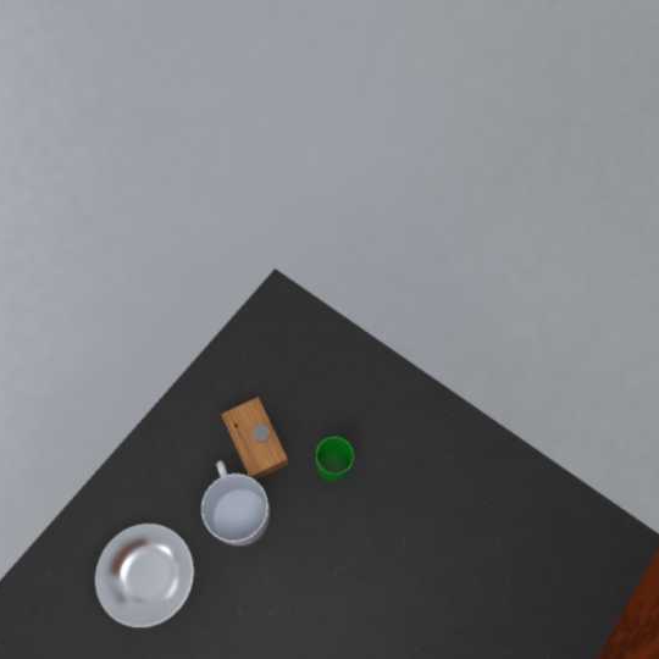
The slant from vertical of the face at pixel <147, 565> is 90 deg.
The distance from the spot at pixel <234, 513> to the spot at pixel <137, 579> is 17.5 cm.
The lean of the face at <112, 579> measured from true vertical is 47 deg.
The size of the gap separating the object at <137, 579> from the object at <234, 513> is 4.3 cm.
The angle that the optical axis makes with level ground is 67 deg.
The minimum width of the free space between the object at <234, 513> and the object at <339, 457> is 8.9 cm.
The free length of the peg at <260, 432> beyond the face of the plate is 0.8 cm.
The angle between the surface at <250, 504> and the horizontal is 0 deg.
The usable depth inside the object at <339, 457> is 8.1 cm.
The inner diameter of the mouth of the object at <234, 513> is 9.2 cm.
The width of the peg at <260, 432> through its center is 2.7 cm.
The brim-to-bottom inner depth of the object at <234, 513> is 10.1 cm.
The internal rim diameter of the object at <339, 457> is 5.3 cm.
